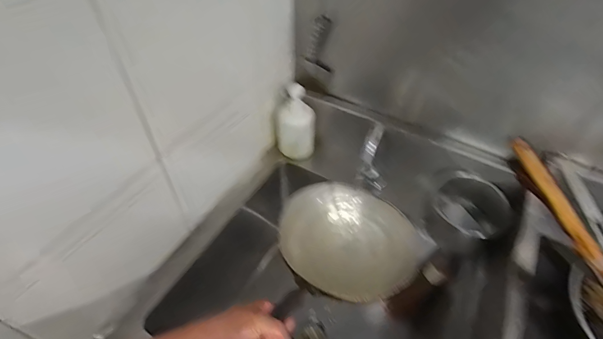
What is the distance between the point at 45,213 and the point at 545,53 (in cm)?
92.9

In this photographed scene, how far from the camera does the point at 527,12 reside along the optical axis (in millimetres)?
689

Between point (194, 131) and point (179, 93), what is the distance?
0.09 meters

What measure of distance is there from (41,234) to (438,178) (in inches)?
28.80

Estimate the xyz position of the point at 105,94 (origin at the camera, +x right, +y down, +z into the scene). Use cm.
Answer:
(-26.8, -10.2, 46.8)

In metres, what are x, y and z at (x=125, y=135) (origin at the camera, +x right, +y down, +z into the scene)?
(-0.274, -0.052, 0.534)

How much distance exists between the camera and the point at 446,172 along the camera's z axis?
2.500 feet

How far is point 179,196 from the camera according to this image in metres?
0.68

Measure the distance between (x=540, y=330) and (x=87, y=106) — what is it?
2.645 feet

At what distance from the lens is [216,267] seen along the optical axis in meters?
1.23

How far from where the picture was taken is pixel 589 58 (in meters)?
0.67

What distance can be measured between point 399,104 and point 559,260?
471 millimetres

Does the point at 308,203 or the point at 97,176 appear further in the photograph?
the point at 308,203

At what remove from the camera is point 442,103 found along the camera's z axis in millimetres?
839

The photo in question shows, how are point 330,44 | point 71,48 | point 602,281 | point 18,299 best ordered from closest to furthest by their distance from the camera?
point 71,48, point 18,299, point 602,281, point 330,44

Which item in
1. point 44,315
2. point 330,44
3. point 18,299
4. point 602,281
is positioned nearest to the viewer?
point 18,299

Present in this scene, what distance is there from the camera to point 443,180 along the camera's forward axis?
766 millimetres

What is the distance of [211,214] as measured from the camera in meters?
0.79

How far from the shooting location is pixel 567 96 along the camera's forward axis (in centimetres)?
71.1

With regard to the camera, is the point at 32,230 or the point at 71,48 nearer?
the point at 71,48

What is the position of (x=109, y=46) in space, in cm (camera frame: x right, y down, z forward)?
(-24.0, -15.3, 42.7)

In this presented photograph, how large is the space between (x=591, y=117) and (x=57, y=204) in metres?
0.88

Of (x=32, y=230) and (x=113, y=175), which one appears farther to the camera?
(x=113, y=175)
